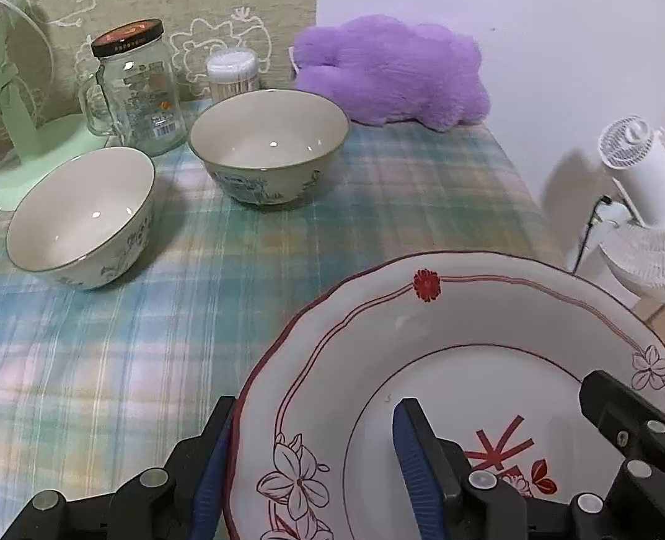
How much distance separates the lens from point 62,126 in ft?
1.24

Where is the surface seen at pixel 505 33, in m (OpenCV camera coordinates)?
(0.228, -0.318, 0.395)

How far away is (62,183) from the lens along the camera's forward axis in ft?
0.81

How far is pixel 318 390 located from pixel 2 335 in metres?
0.29

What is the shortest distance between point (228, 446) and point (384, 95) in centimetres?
37.3

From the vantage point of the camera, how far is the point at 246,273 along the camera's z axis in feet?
0.90

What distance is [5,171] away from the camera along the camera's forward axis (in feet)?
1.08

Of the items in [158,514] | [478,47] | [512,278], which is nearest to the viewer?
[158,514]

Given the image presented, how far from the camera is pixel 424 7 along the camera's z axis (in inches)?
14.72

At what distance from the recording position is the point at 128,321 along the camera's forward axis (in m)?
0.24

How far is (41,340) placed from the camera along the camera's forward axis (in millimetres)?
228

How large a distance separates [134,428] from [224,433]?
0.505 ft

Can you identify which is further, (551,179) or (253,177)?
(551,179)

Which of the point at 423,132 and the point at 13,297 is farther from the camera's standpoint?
the point at 423,132

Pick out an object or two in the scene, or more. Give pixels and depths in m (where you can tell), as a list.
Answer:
- white plate (470,345): 0.142 m
- checked tablecloth (79,389): 0.209 m
- glass jar (135,85)
- purple plush (389,72): 0.358 m

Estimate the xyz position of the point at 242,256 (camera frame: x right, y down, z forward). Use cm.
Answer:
(-6.8, -1.1, 28.4)

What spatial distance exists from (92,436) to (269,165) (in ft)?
0.84

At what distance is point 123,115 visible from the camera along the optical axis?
30.9 centimetres
